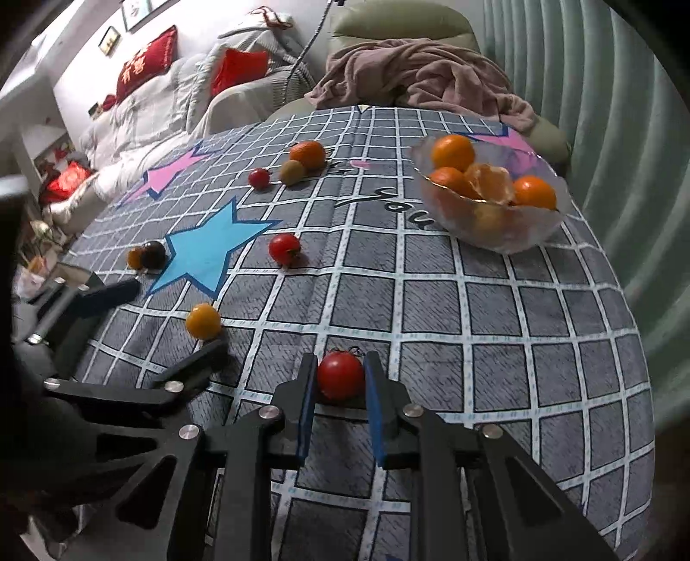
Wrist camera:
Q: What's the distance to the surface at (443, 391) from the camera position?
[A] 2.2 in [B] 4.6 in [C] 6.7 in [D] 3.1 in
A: [B] 4.6 in
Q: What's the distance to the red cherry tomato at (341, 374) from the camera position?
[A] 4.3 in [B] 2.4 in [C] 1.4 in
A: [A] 4.3 in
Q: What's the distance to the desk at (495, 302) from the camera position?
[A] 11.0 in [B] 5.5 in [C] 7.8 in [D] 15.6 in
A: [B] 5.5 in
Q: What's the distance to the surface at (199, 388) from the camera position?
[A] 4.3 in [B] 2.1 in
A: [A] 4.3 in
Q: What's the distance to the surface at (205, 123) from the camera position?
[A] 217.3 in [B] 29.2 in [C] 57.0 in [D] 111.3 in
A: [B] 29.2 in
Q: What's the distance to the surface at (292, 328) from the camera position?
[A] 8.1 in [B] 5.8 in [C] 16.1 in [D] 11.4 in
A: [B] 5.8 in
